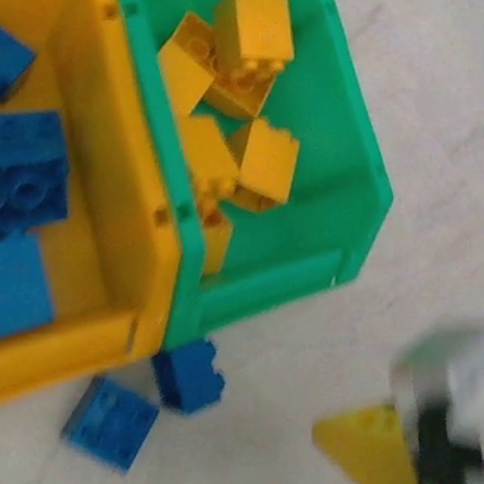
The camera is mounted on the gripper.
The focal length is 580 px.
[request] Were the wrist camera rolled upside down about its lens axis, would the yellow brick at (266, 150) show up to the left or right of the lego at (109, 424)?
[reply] Left.
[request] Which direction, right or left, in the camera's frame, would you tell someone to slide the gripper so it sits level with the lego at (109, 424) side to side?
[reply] Left.
